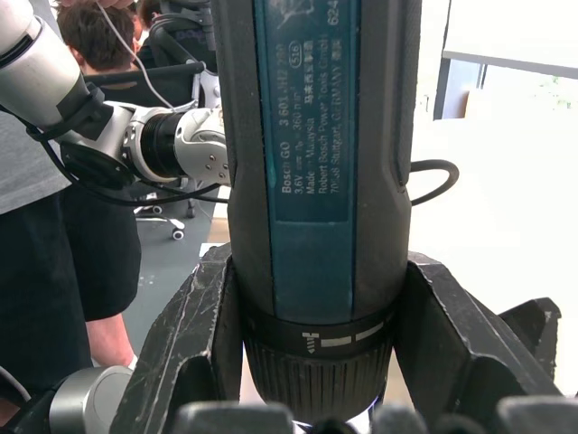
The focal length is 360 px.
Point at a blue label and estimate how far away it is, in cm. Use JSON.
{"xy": [305, 36], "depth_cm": 5.6}
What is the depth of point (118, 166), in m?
0.30
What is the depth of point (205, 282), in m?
0.07
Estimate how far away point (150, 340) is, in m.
0.06
